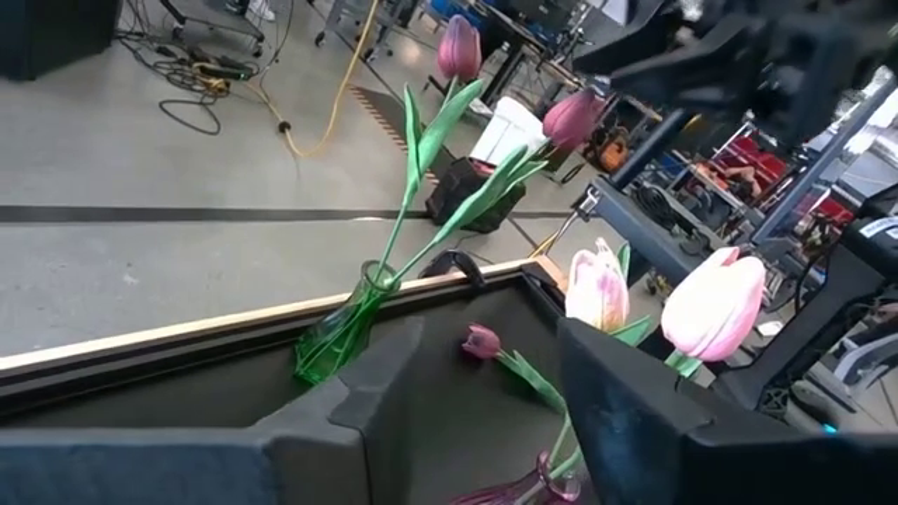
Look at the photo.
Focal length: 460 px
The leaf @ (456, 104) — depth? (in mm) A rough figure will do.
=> roughly 351 mm
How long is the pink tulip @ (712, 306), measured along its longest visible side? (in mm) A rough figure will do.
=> roughly 45 mm
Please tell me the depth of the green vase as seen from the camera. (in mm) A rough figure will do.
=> roughly 408 mm
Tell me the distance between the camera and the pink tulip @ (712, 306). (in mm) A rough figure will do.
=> roughly 175 mm
